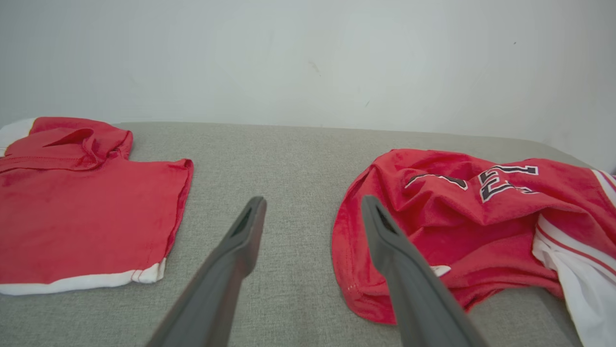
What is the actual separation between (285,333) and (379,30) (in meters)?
0.647

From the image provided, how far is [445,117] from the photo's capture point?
72.2cm

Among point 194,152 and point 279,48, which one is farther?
point 279,48

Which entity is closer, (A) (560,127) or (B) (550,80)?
(B) (550,80)

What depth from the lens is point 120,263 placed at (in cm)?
17.0

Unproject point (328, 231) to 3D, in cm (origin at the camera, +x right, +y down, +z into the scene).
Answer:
(1.9, 5.5, 22.1)

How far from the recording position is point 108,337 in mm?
138

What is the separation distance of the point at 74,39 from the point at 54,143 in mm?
405

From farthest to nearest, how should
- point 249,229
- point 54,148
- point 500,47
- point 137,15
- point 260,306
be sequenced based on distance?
point 500,47, point 137,15, point 54,148, point 260,306, point 249,229

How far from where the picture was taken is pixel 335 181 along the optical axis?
287mm

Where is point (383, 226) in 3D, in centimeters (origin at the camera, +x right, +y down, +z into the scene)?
(2.7, 1.9, 8.4)

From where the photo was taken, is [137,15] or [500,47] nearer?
[137,15]

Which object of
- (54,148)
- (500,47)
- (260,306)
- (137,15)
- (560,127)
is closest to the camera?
(260,306)

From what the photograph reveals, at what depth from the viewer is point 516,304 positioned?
0.186 meters

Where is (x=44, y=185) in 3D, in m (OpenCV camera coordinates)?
(-0.266, 0.011, 0.226)

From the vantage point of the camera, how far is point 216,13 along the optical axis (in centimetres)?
51.5

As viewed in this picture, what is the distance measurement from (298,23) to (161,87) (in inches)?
13.93

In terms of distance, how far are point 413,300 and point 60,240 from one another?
0.850ft

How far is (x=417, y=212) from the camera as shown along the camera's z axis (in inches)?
8.66

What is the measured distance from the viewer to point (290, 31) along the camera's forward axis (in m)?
0.552

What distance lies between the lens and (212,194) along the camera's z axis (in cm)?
24.9

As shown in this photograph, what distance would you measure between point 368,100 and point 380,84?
0.052m

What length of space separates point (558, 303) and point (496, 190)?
110 millimetres
